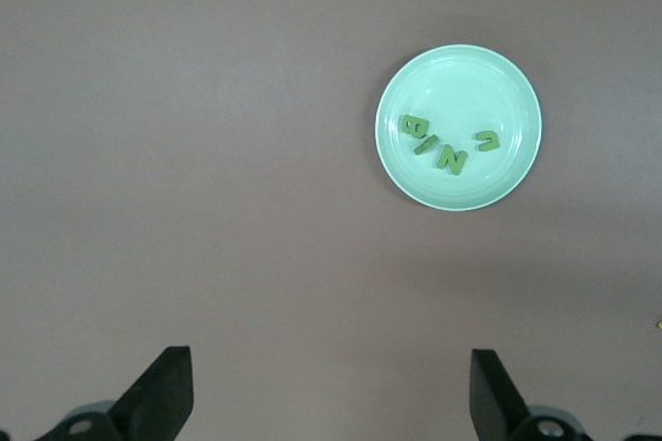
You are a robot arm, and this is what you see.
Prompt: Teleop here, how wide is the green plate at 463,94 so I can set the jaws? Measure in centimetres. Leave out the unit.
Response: 20

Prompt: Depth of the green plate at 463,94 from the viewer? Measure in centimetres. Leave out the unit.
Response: 58

